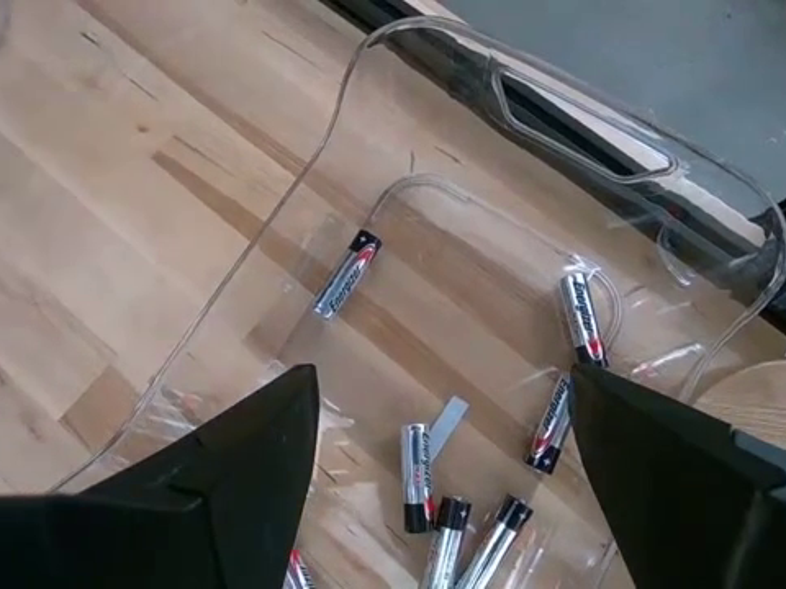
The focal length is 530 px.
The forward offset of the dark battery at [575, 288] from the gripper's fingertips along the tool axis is 166mm.
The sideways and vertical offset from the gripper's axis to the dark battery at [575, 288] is 80mm to the right and 39mm down.
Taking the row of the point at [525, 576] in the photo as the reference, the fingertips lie above it.
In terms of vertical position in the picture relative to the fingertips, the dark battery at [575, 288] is further up.
